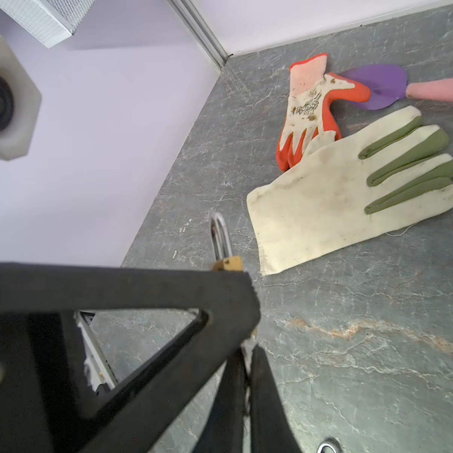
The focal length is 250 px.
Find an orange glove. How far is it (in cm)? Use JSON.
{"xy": [306, 113], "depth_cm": 40.6}
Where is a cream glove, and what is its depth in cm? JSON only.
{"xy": [348, 204], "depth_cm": 32.1}
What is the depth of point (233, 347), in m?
0.074
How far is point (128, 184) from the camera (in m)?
0.606
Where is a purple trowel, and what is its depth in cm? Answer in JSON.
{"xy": [377, 86], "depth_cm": 36.2}
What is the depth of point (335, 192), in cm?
33.9
